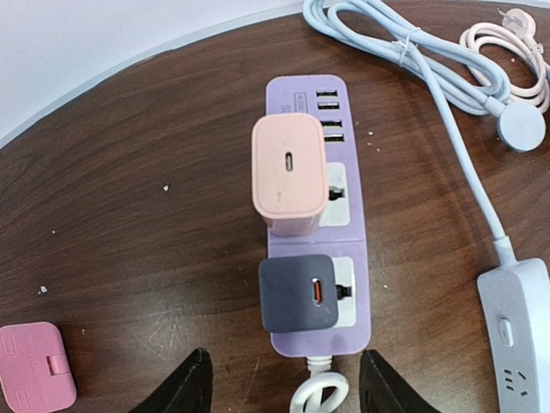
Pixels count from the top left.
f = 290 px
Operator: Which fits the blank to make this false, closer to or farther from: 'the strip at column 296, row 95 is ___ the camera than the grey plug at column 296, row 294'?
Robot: closer to
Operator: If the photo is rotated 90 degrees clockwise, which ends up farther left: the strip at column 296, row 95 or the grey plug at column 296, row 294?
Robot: the grey plug
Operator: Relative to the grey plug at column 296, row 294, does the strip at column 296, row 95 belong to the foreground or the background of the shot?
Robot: the background
